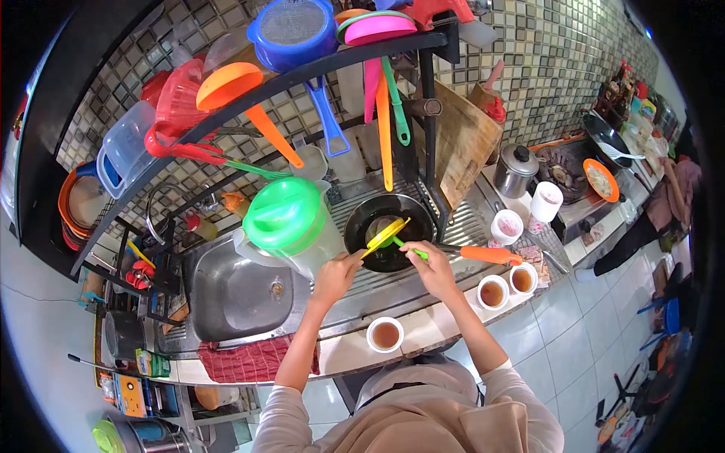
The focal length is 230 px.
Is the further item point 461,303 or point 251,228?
point 251,228

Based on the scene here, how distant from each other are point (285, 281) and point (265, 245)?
1.333 ft

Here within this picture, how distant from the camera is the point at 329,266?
431 millimetres

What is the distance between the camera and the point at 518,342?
100.9 centimetres

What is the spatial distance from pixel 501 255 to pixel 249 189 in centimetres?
73.4

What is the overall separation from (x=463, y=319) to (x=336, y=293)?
23.5 centimetres

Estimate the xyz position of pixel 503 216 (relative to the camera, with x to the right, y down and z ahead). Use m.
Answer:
(0.350, -0.041, 0.458)

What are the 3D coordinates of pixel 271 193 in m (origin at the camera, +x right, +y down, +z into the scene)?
(-0.152, -0.074, 0.407)

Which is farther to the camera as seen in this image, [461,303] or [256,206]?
[256,206]

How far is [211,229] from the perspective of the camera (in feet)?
2.58

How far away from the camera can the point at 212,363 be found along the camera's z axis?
0.53 meters

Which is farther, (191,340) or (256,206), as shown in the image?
(191,340)

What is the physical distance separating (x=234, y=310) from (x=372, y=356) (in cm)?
56.7

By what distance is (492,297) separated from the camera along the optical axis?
0.47 m

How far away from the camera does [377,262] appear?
0.54 metres

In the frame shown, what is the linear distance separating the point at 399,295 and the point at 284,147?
0.42 m

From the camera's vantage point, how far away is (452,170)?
0.42 m

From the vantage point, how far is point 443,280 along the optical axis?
367 millimetres

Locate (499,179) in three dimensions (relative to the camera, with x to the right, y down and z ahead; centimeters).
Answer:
(41.4, -15.3, 55.4)

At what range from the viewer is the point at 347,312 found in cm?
55.4

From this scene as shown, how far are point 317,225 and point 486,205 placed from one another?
1.533ft
